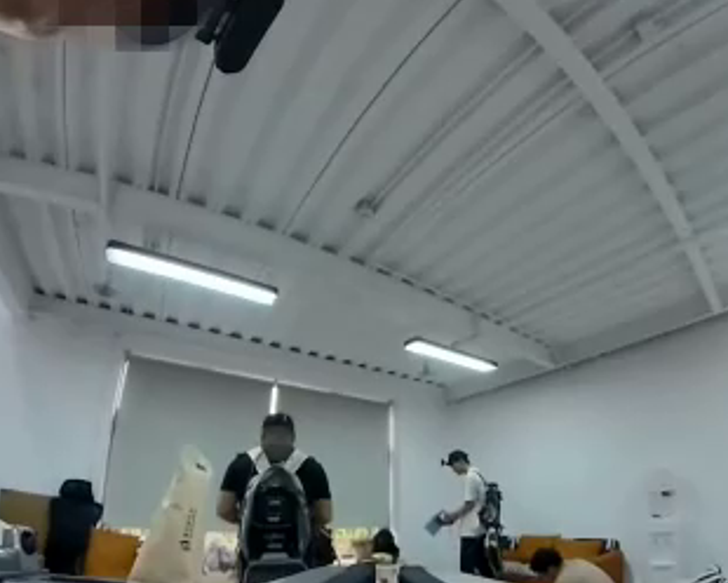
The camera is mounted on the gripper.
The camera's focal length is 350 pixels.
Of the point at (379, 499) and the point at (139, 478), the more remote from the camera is the point at (379, 499).
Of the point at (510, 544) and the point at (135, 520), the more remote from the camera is the point at (510, 544).
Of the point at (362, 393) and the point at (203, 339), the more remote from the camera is the point at (362, 393).
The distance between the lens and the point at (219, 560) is 264 centimetres.
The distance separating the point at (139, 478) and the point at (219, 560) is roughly 115 centimetres.
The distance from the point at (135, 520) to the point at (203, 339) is 200 centimetres.
